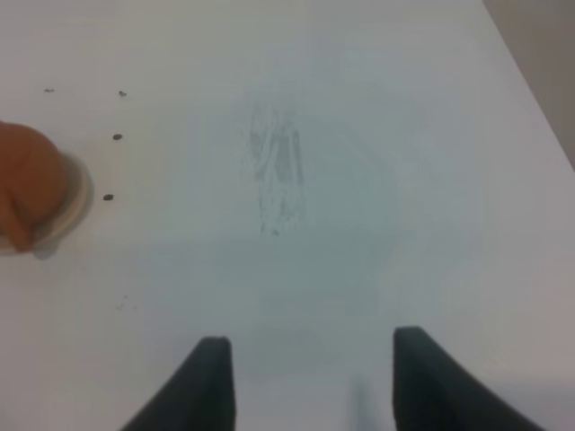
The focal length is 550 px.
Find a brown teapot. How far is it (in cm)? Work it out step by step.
Pixel: (32, 174)
Edge pixels: (33, 129), (33, 243)
Apparent size = 243 - 129 = 114 px
Actual size ≈ 8.5 cm
Distance = focal length · actual size / apparent size = 550 · 8.5 / 114 = 41.0 cm
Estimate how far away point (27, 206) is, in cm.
40.1
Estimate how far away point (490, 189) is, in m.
0.474
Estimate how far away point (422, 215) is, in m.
0.455
